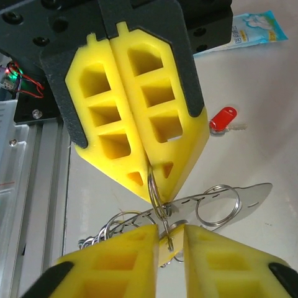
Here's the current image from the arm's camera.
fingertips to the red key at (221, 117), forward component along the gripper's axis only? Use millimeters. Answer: 257 millimeters.
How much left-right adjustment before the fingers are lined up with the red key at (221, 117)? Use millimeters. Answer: Right: 71 millimeters.
